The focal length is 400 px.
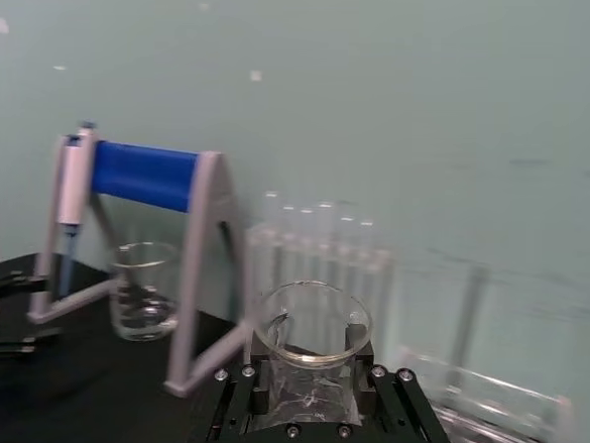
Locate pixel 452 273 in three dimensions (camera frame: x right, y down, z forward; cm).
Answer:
(16.6, 5.5, 42.1)

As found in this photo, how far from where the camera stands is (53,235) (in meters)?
0.564

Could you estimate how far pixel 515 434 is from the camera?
1.346 ft

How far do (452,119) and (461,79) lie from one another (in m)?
0.037

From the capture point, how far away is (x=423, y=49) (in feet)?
1.249

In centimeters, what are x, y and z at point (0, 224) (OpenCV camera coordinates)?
(-73.0, 0.7, 97.1)

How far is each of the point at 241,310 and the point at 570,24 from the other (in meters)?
0.503

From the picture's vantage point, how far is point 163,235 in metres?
0.655

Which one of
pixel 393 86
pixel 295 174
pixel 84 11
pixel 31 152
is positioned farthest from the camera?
pixel 31 152

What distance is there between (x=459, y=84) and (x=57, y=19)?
2.166ft

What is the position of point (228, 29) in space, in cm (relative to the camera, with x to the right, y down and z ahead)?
(-8.3, -24.0, 48.9)

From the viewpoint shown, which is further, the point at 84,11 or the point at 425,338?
the point at 84,11

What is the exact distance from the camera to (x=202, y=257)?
44.6 cm

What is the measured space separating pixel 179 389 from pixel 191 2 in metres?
0.479

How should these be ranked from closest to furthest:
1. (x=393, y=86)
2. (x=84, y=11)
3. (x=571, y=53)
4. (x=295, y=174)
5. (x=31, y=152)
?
(x=571, y=53) < (x=393, y=86) < (x=295, y=174) < (x=84, y=11) < (x=31, y=152)

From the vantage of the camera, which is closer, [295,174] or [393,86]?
[393,86]

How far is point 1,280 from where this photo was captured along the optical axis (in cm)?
41.5

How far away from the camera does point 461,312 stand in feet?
1.398

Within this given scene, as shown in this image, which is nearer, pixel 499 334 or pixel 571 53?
pixel 571 53

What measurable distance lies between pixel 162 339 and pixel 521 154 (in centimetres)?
49.7

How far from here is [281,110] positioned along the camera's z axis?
479 millimetres

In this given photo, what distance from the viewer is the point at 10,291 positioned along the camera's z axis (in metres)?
0.416

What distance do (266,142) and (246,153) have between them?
36mm
